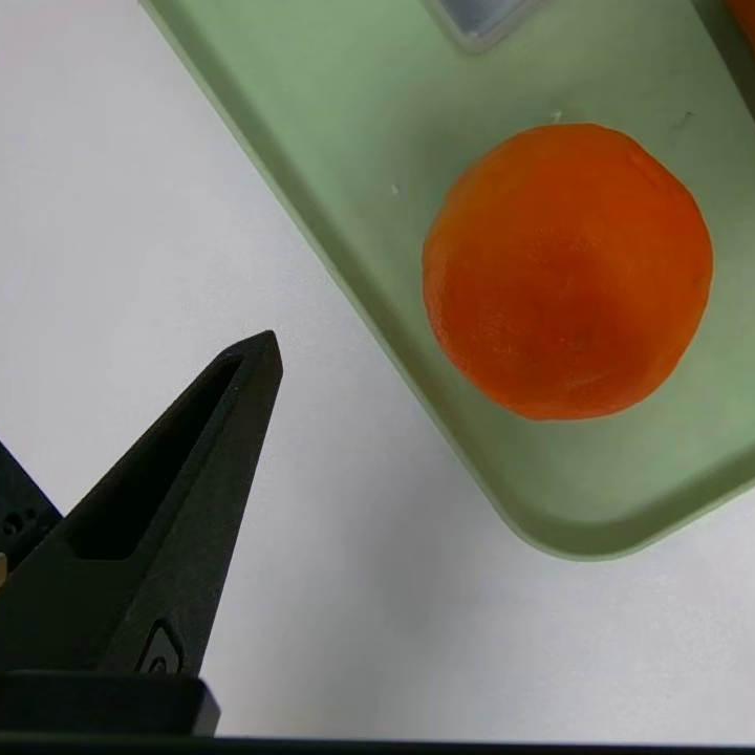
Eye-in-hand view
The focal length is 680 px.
**To grasp the orange at (565, 244), what opening width is needed?
A) 5.0 inches
B) 2.7 inches**
B) 2.7 inches

**Give an estimate of the distance between the orange at (565, 244) and the green tray at (361, 106).
A) 3.9 inches
B) 7.2 inches**
A) 3.9 inches

**What's the distance from my viewpoint to the green tray at (361, 106)?
A) 8.1 inches
B) 4.4 inches
C) 14.9 inches**
A) 8.1 inches

**From this vantage point, how far off is the orange at (565, 244)?
A) 5.6 inches
B) 3.9 inches**
A) 5.6 inches

